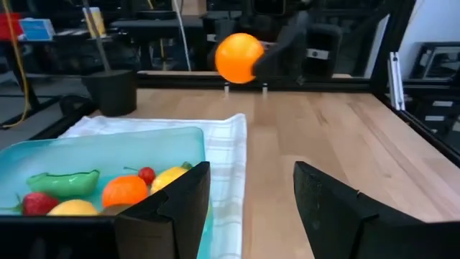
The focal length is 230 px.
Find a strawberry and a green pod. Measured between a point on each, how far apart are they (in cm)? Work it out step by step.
Strawberry: at (37, 204), depth: about 27.1 cm
Green pod: at (75, 184), depth: about 29.7 cm
Offset across the image: about 3.3 cm
Depth offset = 29.7 - 27.1 = 2.6 cm
Straight-line distance = sqrt(offset across the image^2 + depth offset^2) = sqrt(3.3^2 + 2.6^2) = 4.2 cm
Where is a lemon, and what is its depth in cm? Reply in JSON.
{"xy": [74, 207], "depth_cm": 24.5}
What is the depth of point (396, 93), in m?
0.56
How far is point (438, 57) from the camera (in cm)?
267.2
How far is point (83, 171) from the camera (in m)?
0.34
